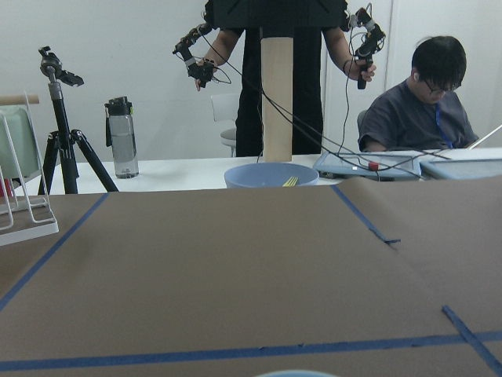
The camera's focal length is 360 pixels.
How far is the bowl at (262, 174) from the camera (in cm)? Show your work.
Actual span ≈ 19.6 cm
Edge pixels: (224, 175), (318, 175)
Span in pixels = 318 - 224 = 94 px
Distance from the camera = focal length × actual span / span in pixels = 360 × 19.6 / 94 = 75.1 cm
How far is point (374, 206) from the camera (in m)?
0.56
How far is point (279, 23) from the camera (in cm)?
111.5
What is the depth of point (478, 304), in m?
0.33
